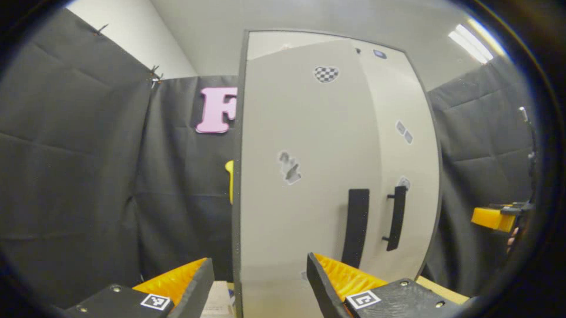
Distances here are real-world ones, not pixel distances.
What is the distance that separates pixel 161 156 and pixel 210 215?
1.477 ft

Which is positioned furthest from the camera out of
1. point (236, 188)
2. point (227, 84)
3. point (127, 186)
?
point (227, 84)

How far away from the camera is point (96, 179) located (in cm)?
50.4

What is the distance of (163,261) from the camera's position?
725mm

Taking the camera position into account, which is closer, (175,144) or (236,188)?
(236,188)

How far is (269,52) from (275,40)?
6.7 centimetres

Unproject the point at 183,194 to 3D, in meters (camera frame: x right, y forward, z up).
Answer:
(-0.510, 0.852, -0.209)

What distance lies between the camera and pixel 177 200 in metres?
0.83

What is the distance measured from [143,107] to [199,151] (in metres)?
0.53

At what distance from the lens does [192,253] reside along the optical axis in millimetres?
788

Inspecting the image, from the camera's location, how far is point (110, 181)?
600mm

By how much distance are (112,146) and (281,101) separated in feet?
2.81

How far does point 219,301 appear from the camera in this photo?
0.51m

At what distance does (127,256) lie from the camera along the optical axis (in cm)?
57.5

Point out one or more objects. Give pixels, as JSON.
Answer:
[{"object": "black handle", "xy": [357, 227]}, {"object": "pale shoe cabinet", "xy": [407, 127]}]

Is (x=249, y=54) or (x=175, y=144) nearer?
(x=249, y=54)

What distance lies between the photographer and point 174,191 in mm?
836

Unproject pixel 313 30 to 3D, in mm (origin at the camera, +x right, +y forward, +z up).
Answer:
(120, 470, 471)
